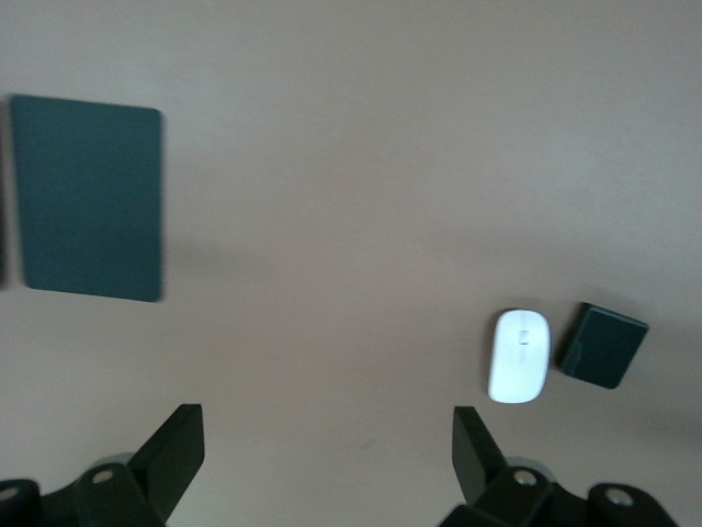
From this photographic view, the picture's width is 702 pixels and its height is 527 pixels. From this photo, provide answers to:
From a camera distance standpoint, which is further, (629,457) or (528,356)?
(629,457)

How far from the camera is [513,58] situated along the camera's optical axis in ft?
1.353

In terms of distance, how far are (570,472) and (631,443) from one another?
79mm

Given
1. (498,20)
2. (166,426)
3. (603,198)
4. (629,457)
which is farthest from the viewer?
(629,457)

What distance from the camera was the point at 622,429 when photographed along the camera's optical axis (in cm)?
50.3

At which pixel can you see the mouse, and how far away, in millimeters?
(518, 356), 459 millimeters

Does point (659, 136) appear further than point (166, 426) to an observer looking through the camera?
Yes

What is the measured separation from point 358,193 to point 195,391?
301mm

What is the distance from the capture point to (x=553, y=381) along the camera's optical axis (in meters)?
0.491

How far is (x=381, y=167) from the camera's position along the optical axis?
1.442ft

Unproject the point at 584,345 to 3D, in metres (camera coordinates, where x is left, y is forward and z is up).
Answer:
(-0.254, 0.467, -0.085)

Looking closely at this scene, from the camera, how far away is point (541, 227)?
1.477ft

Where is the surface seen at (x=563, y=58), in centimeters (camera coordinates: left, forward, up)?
(-20.4, 41.1, 20.4)

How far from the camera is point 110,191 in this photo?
44.9cm

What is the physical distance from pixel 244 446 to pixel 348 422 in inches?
5.23

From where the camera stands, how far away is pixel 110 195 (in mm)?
450

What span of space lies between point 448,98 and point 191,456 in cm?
39.3

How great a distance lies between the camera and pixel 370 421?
507 mm
